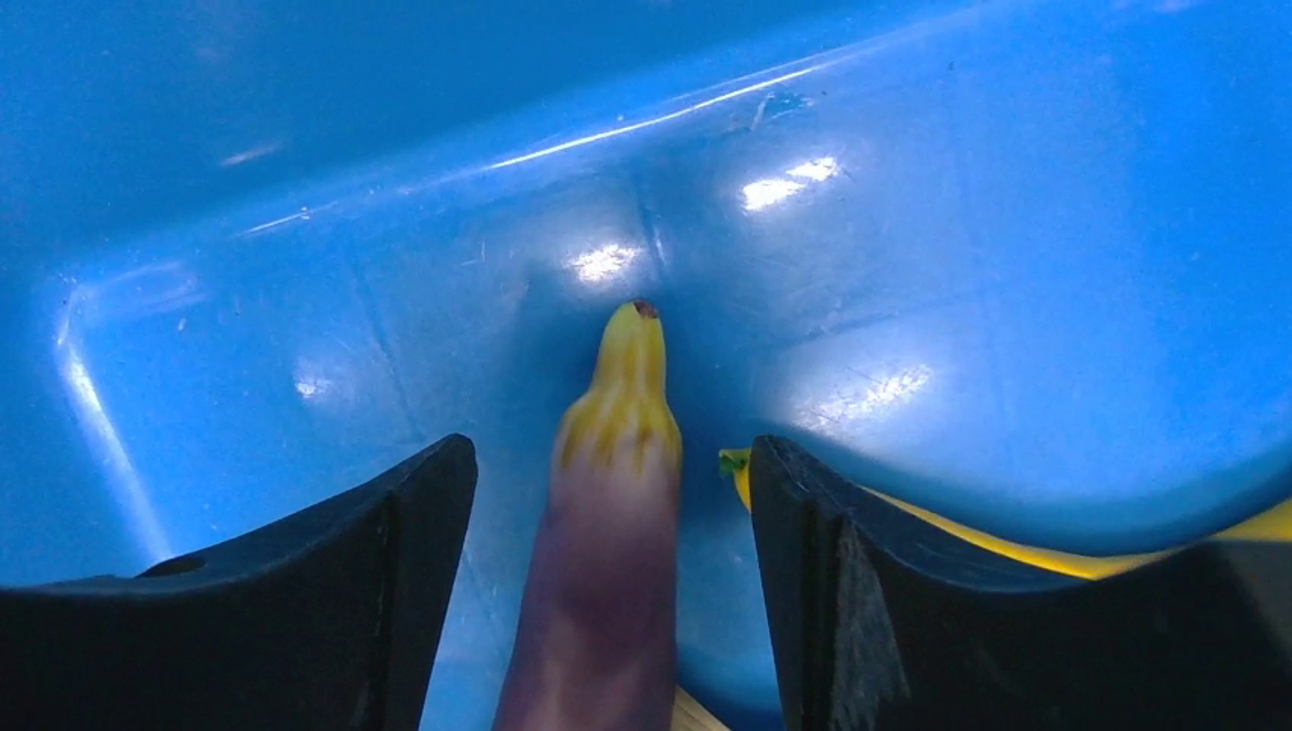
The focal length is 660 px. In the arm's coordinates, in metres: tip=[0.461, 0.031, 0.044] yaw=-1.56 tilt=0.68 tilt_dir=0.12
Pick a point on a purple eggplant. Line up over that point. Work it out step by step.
Purple eggplant: pixel (604, 580)
Where the gripper would land: (610, 448)
Offset right in the picture ≈ -0.001 m
Offset up in the picture ≈ -0.027 m
Picture right, in the arm's axes = (cos(yaw), sin(yaw)) = (cos(-1.56), sin(-1.56)) = (0.011, -1.000)
Picture up, in the arm's axes = (-sin(yaw), cos(yaw)) = (1.000, 0.011)
Move = offset right × picture right + offset up × picture up = -0.001 × (0.011, -1.000) + (-0.027) × (1.000, 0.011) = (-0.027, 0.001) m
Goal = tip + move = (0.461, 0.031) + (-0.027, 0.001) = (0.434, 0.032) m
Length of the move = √((-0.027)² + 0.001²) = 0.027 m
Already lined up (within 0.02 m)? 0.027 ≥ 0.02, so no
